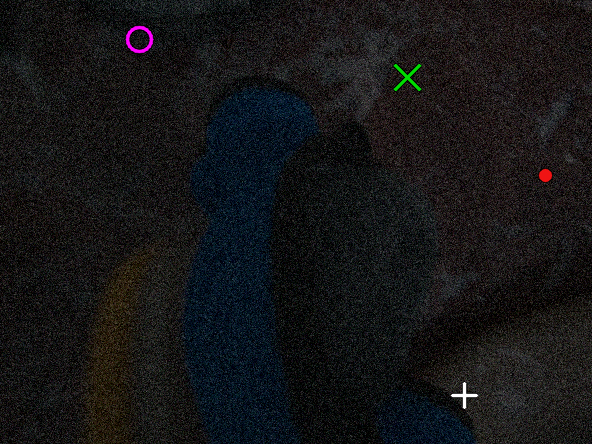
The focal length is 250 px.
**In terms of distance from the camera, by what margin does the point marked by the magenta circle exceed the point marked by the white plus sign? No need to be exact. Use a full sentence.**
The range offset of the point marked by the magenta circle beyond the point marked by the white plus sign is 4 centimeters.

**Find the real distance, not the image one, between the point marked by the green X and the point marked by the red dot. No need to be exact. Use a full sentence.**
In the real scene, the point marked by the green X and the point marked by the red dot are separated by 10 centimeters, point to point.

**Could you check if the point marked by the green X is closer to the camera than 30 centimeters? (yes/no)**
yes

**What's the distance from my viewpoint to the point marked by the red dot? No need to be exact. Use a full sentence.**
The camera depth at the point marked by the red dot is 14 centimeters.

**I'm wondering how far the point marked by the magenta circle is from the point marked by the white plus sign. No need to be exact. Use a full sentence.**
A straight line from the point marked by the white plus sign to the point marked by the magenta circle would be 29 centimeters long.

